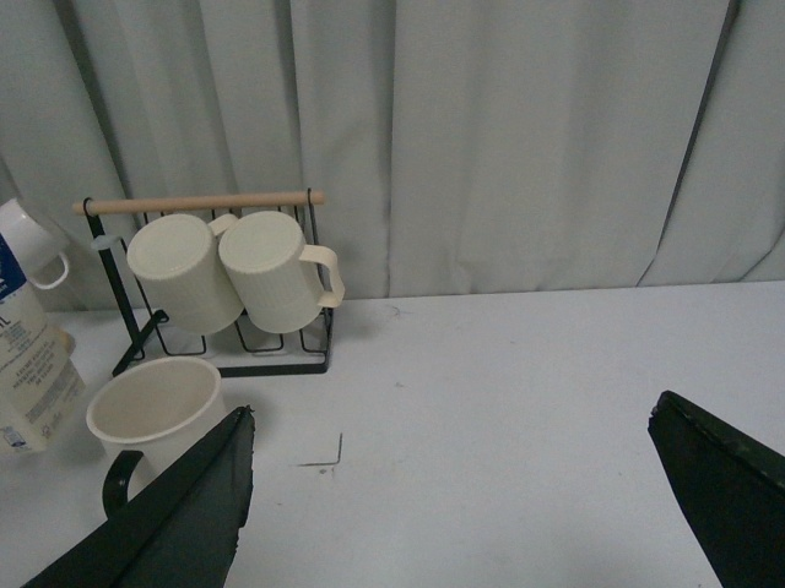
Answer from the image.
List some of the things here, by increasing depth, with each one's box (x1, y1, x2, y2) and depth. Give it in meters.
- white carton: [0, 236, 83, 454], 0.325 m
- white mug: [86, 356, 228, 491], 0.408 m
- white mug: [126, 214, 243, 334], 0.416 m
- white mug: [218, 212, 345, 333], 0.417 m
- white mug: [0, 198, 70, 290], 0.480 m
- gray curtain: [0, 0, 785, 309], 0.514 m
- black wire dish rack: [74, 189, 334, 377], 0.544 m

